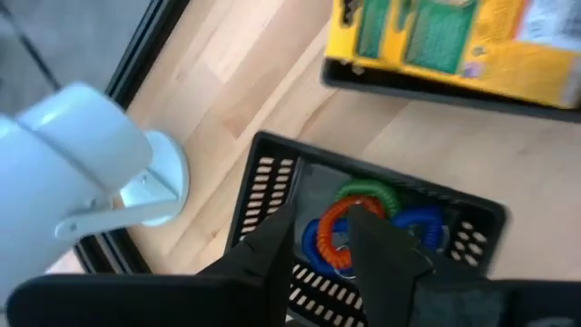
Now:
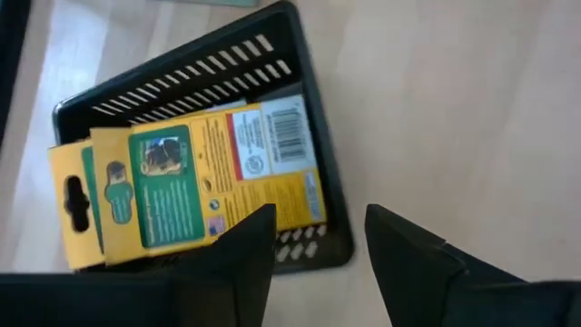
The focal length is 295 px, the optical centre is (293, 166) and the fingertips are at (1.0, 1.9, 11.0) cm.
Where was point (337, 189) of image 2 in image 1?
out of view
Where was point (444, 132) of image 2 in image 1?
out of view
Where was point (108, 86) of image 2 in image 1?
out of view
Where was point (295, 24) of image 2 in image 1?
out of view
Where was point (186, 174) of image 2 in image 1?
[465, 13]
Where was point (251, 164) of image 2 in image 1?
[534, 27]
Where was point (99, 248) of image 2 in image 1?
[355, 47]
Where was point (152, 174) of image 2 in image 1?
[436, 1]
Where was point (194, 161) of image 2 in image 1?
[479, 3]
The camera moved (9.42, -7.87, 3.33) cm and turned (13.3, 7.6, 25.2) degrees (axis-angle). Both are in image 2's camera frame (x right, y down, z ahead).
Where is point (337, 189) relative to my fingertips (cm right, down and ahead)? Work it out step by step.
In image 1: out of view, so can't triangulate
Estimated depth ≈ 11.9 cm
Right of the camera = (x - centre x) × depth / focal length = (337 - 293) × 11.9 / 295 = 1.8 cm
Down from the camera = (y - centre y) × depth / focal length = (189 - 166) × 11.9 / 295 = 0.9 cm
From the fingertips = (right, down, depth) - fingertips = (1.8, 0.9, 11.9) - (1.0, 1.9, 11.0) = (0.8, -1.0, 0.9) cm
Would the fingertips close on that exact spot? maybe
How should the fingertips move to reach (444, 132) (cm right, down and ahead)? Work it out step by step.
In image 1: out of view, so can't triangulate
Estimated depth ≈ 15.1 cm
Right of the camera = (x - centre x) × depth / focal length = (444 - 293) × 15.1 / 295 = 7.7 cm
Down from the camera = (y - centre y) × depth / focal length = (132 - 166) × 15.1 / 295 = -1.7 cm
From the fingertips = (right, down, depth) - fingertips = (7.7, -1.7, 15.1) - (1.0, 1.9, 11.0) = (6.7, -3.6, 4.1) cm
Would the fingertips close on that exact spot? no
